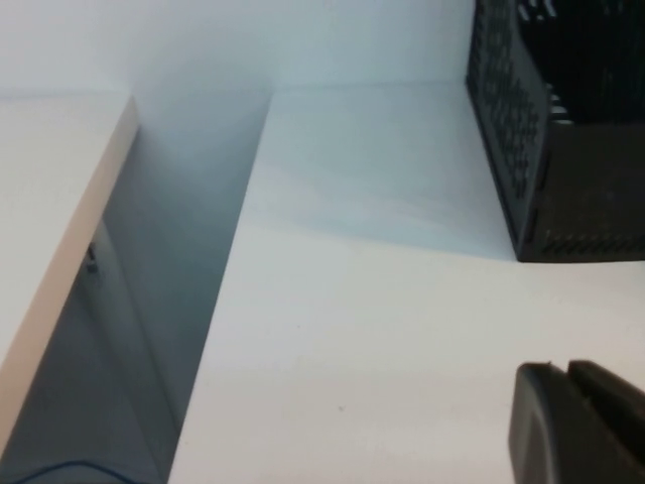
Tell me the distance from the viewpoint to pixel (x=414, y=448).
Looks like 0.286 meters.

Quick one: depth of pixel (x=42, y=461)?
The camera is 1.038 meters from pixel (x=42, y=461).

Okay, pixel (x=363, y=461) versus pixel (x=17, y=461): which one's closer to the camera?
Pixel (x=363, y=461) is in front.

